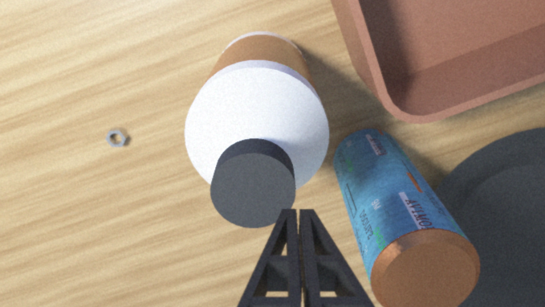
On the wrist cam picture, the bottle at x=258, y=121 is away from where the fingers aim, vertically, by 2.0 centimetres up.
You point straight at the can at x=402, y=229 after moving 5.2 centimetres to the right and 3.9 centimetres down.
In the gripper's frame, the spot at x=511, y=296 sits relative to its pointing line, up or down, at 19.7 centimetres down.
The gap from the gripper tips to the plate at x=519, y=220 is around 28.5 centimetres.
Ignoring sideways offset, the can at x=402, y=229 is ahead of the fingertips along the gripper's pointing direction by 4.5 centimetres.
